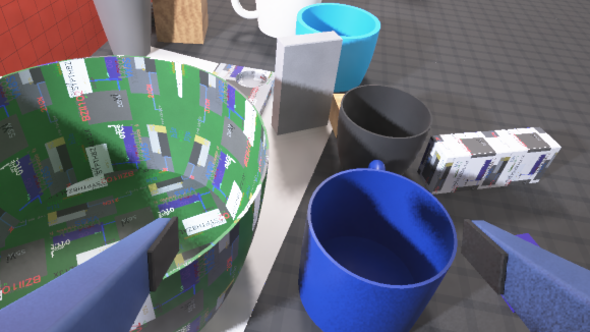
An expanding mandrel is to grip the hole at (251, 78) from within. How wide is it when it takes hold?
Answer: About 1.3 in.
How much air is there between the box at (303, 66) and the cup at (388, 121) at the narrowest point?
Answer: About 1.1 in.
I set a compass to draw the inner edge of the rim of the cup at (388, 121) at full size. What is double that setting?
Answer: About 2.7 in.
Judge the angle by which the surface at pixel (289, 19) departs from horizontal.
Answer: About 83°.
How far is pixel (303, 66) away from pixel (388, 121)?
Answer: About 3.6 in.
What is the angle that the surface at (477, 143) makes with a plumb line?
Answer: About 90°.
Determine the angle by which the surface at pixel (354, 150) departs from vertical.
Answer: About 5°.
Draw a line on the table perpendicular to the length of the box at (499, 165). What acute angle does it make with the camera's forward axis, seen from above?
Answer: About 13°.
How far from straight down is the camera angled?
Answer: About 47°.
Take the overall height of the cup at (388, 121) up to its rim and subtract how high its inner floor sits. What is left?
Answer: About 2.2 in.
